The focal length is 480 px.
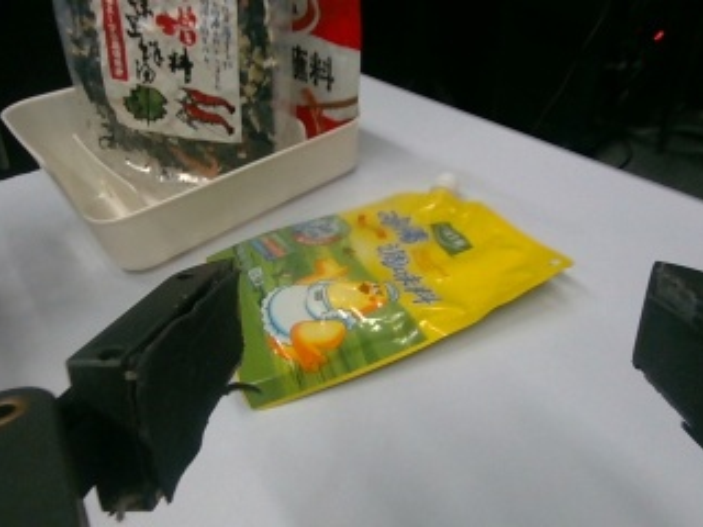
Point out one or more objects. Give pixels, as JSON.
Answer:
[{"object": "tray floor", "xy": [137, 198]}]

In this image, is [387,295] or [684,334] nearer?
[684,334]

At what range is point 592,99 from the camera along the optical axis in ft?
4.67

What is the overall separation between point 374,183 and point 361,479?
0.846 feet

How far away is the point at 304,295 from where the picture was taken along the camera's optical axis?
0.914 ft

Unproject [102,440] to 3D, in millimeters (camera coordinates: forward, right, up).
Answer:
(65, -32, -23)

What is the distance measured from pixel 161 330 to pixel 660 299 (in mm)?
81

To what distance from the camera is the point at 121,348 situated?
65mm

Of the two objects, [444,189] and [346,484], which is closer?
[346,484]

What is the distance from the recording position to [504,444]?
21.8 cm

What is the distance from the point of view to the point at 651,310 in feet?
0.27

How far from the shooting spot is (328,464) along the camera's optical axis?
0.22m

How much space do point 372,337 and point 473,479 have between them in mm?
86

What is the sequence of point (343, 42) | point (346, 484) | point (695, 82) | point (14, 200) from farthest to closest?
1. point (695, 82)
2. point (14, 200)
3. point (343, 42)
4. point (346, 484)

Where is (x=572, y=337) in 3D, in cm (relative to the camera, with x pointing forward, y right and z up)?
(26.2, 12.6, -4.2)

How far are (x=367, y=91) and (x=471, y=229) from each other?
31.5 cm

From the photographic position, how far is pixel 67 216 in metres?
0.41

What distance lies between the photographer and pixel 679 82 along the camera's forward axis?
1.27 metres
